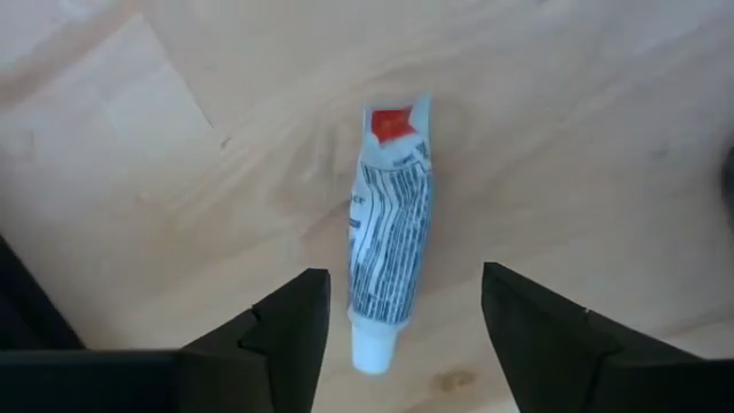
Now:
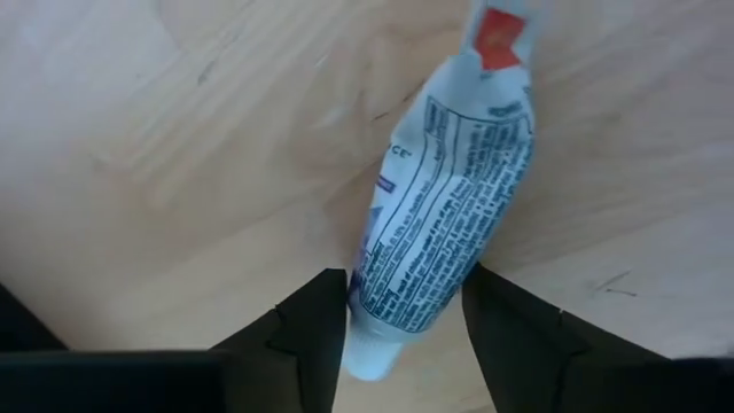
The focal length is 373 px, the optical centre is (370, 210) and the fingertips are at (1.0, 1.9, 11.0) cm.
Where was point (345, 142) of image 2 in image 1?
[317, 191]
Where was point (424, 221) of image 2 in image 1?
[382, 241]
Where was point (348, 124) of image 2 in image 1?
[319, 180]
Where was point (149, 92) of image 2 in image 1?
[189, 150]
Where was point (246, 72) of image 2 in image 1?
[253, 143]
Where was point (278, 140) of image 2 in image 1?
[272, 188]
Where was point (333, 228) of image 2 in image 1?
[309, 251]
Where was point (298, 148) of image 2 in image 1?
[285, 193]
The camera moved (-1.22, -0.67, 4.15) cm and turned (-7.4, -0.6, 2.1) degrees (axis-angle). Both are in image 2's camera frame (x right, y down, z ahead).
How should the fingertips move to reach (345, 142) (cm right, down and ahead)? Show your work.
In image 1: (317, 191)
Lens distortion: small
Corrected for the turn = (317, 191) rotated by (7.4, 0.6, -2.1) degrees = (319, 144)
Shift in x = 319 − 345 = -26 px
Pixels from centre = 319 − 370 = -51 px
Depth = (focal length × move right − pixels from centre × move ahead) / shift = (373 × (-1.22) − (-51) × 4.15) / (-26) = (-455.06 − (-211.65)) / (-26) = -243.41 / (-26) = 9.4 cm
Right of the camera = (x − centre x) × depth / focal length = (345 − 370) × 9.4 / 373 = -0.6 cm
Down from the camera = (y − centre y) × depth / focal length = (142 − 210) × 9.4 / 373 = -1.7 cm
From the fingertips = (right, down, depth) − fingertips = (-0.6, -1.7, 9.4) − (1.0, 1.9, 11.0) = (-1.6, -3.6, -1.6) cm
Between the fingers? no
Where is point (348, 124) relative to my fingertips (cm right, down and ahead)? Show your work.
In image 1: (319, 180)
Lens distortion: small
Corrected for the turn = (319, 180) rotated by (7.4, 0.6, -2.1) degrees = (320, 133)
Shift in x = 320 − 348 = -28 px
Pixels from centre = 320 − 370 = -50 px
Depth = (focal length × move right − pixels from centre × move ahead) / shift = (373 × (-1.22) − (-50) × 4.15) / (-28) = (-455.06 − (-207.5)) / (-28) = -247.56 / (-28) = 8.8 cm
Right of the camera = (x − centre x) × depth / focal length = (348 − 370) × 8.8 / 373 = -0.5 cm
Down from the camera = (y − centre y) × depth / focal length = (124 − 210) × 8.8 / 373 = -2.0 cm
From the fingertips = (right, down, depth) − fingertips = (-0.5, -2.0, 8.8) − (1.0, 1.9, 11.0) = (-1.5, -3.9, -2.2) cm
Between the fingers? no
